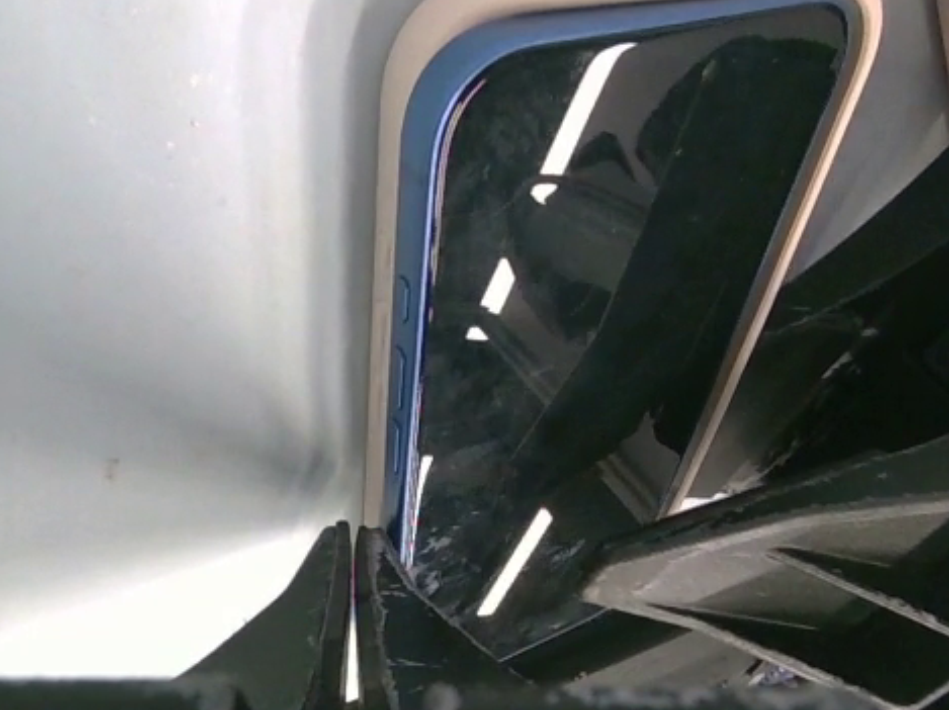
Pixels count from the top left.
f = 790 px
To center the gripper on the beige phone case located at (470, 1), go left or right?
right
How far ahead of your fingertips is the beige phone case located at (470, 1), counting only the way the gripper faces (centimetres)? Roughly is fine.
2 centimetres
